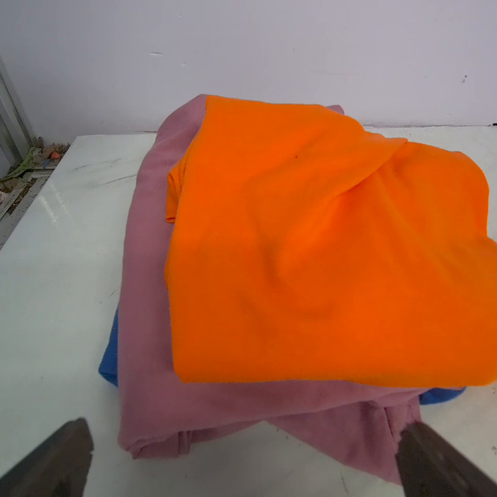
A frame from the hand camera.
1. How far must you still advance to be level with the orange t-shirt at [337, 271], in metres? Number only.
0.059
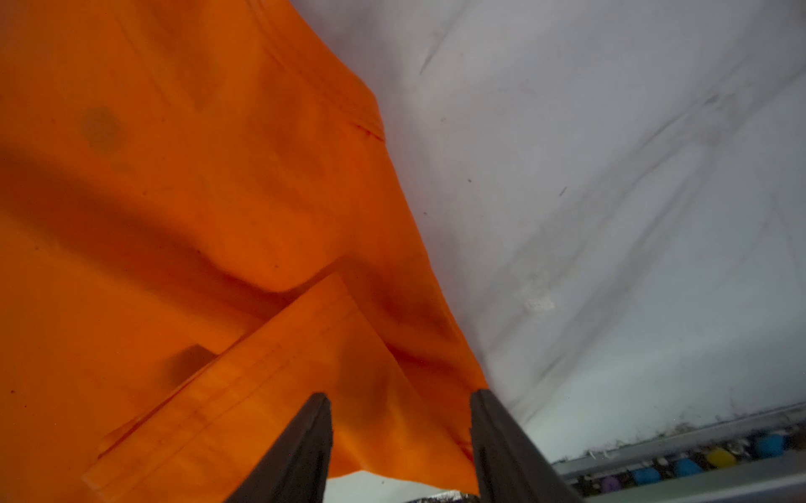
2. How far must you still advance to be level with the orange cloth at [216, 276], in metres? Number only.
0.046
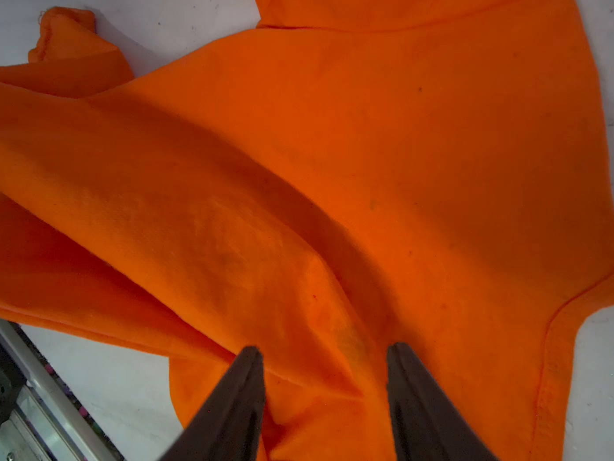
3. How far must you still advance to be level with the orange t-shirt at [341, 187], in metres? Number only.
0.110
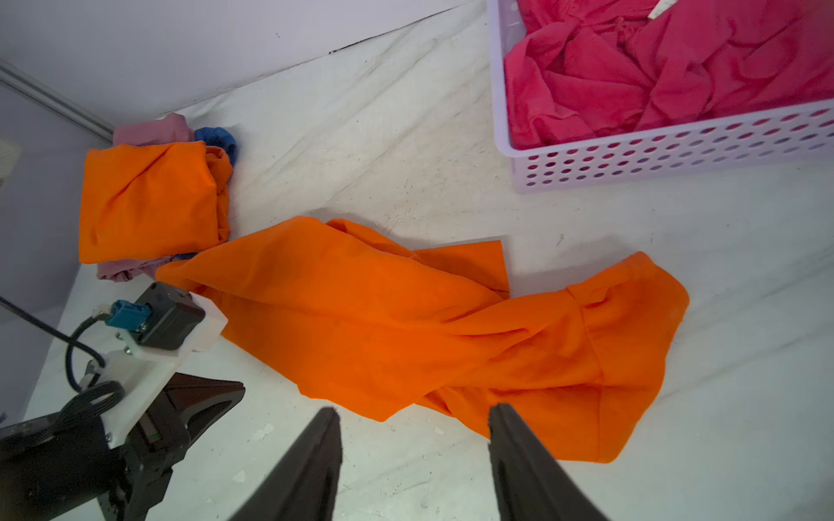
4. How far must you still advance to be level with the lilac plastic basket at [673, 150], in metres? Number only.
0.186
